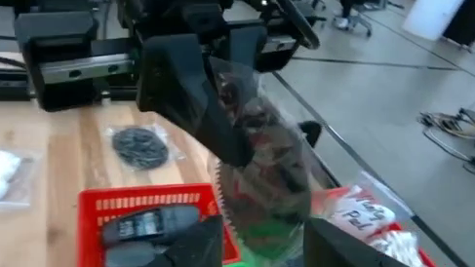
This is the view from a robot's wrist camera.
moving the gripper 12 cm forward: do the fingertips end up past the red basket at pixel (106, 204)?
No.

Does the red basket at pixel (106, 204) have to be shifted right or left in the frame to come in line with the gripper?
Right.

